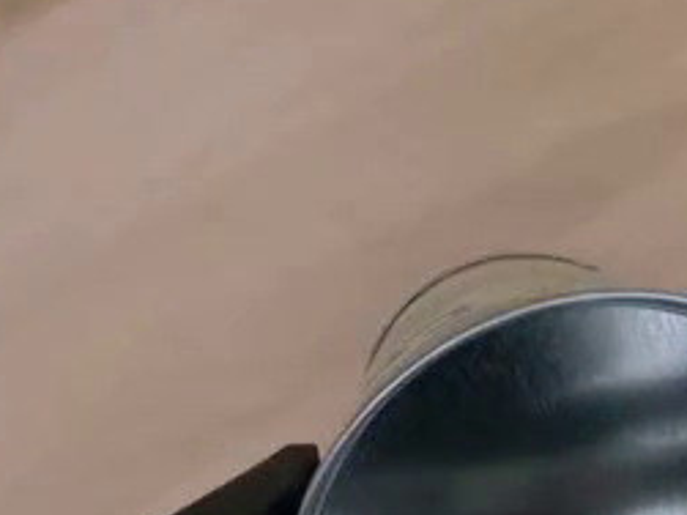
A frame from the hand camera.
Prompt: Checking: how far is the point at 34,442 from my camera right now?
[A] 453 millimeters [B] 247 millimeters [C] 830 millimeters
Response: B

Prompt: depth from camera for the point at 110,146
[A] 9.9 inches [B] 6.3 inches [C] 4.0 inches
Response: A

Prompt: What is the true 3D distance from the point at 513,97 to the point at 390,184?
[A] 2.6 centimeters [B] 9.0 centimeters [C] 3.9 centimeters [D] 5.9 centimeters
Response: C

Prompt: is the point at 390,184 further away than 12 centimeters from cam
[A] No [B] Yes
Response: B

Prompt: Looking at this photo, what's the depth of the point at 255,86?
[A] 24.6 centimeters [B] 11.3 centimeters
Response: A

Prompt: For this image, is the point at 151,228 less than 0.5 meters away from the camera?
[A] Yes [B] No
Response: A

